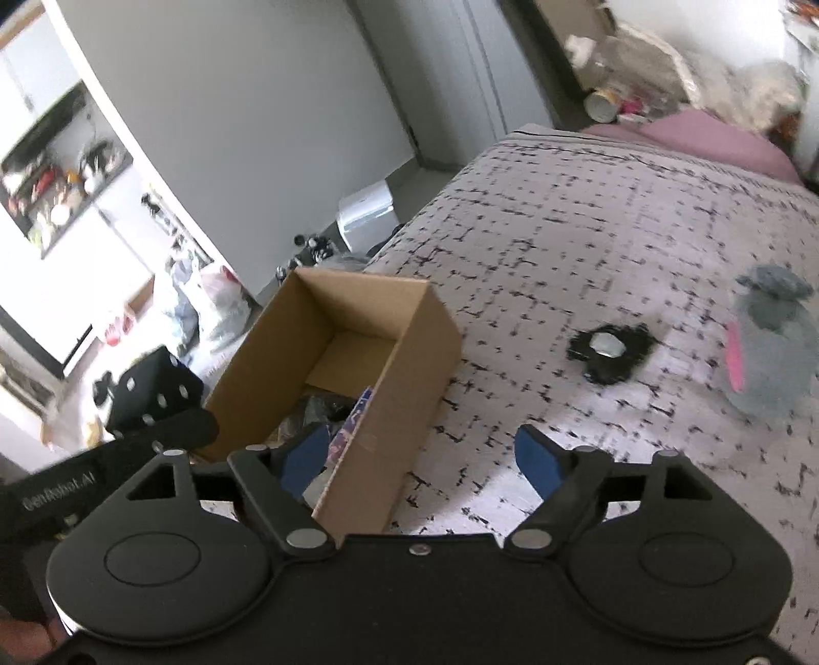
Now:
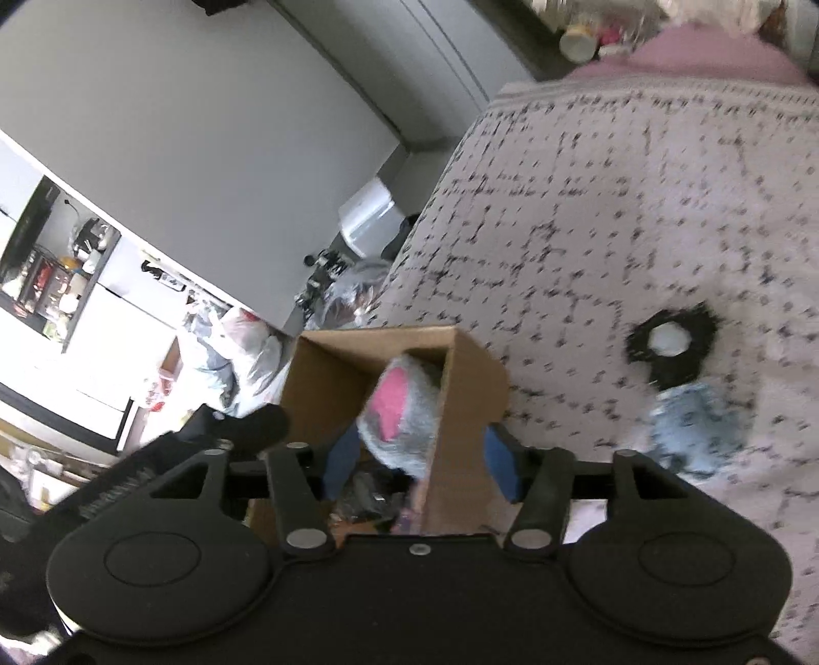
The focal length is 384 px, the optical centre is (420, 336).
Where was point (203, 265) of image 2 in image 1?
[201, 212]
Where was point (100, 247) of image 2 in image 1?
[106, 169]
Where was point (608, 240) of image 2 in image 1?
[575, 263]
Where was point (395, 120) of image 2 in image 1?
[417, 133]
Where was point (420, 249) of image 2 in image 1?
[412, 237]
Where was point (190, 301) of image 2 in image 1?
[176, 245]
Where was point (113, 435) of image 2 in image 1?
[62, 359]
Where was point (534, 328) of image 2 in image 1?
[494, 317]
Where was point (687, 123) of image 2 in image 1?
[672, 188]
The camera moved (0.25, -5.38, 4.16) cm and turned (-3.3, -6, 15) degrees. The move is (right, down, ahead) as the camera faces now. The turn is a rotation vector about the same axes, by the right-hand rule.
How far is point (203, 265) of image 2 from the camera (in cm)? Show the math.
Same point in image 1: (201, 212)
Lens distortion: too large to triangulate
Estimated depth ≈ 106.8 cm
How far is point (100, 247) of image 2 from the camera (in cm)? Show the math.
Same point in image 1: (106, 169)
Lens distortion: too large to triangulate
Estimated depth ≈ 162.6 cm
